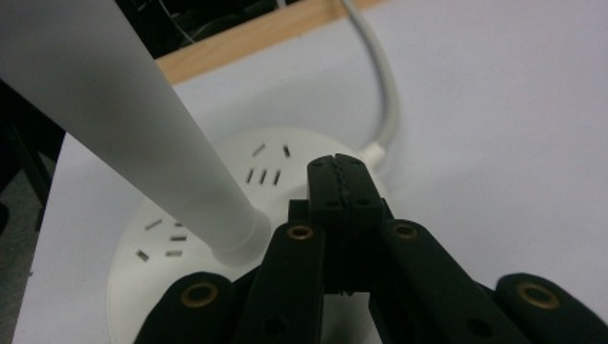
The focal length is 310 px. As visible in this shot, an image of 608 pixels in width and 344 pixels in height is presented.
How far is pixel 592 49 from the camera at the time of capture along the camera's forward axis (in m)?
0.17

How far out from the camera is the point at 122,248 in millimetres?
130

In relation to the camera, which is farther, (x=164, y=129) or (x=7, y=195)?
(x=7, y=195)

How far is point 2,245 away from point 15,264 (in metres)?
0.08

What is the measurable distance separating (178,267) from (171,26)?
1690 millimetres

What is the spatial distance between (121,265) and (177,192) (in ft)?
0.22

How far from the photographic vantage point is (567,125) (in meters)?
0.15

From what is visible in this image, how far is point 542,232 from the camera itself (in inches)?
4.86

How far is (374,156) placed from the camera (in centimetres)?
13.2

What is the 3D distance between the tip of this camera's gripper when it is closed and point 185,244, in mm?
61

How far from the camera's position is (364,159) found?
0.13 m

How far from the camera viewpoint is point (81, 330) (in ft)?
0.48

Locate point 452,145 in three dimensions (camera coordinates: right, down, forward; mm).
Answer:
(75, -14, 157)

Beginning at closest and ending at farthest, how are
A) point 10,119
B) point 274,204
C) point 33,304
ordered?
point 274,204 < point 33,304 < point 10,119

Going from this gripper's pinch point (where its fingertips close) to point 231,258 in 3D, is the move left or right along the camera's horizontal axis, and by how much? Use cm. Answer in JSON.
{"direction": "left", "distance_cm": 3.4}

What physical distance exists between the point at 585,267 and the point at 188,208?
141 millimetres

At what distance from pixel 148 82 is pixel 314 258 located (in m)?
0.05

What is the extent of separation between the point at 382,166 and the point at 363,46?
10.6cm

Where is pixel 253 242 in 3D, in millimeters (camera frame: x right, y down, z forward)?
(-16, 22, 98)

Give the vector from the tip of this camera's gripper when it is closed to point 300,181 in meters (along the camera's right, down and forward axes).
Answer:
(-0.011, -0.004, 0.016)

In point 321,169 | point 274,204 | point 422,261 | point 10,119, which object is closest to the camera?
point 422,261

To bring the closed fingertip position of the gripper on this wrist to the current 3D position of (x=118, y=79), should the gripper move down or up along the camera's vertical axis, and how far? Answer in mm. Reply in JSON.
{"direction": "up", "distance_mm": 25}

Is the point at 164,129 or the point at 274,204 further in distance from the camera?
the point at 274,204

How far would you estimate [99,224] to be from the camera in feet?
0.60

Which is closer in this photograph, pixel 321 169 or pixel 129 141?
pixel 129 141

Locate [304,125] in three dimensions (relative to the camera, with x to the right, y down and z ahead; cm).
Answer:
(0.0, -2.8, 18.8)

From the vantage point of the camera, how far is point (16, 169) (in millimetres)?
1210
